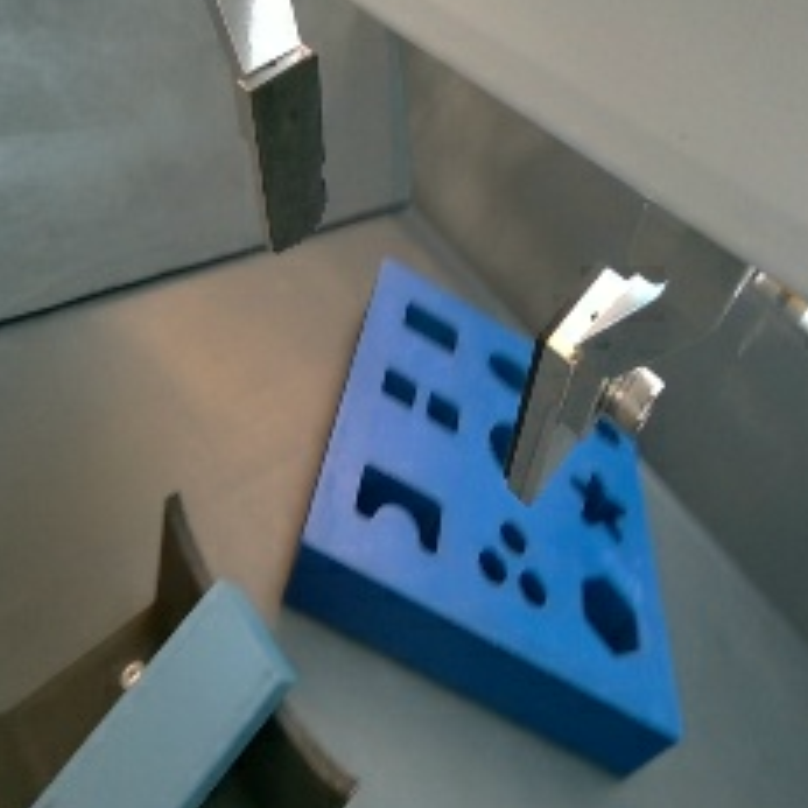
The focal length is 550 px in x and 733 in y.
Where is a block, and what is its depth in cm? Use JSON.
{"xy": [197, 704], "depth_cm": 20.3}
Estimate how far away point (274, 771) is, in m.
0.24
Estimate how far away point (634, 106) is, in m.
0.07
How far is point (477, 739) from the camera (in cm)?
31.6
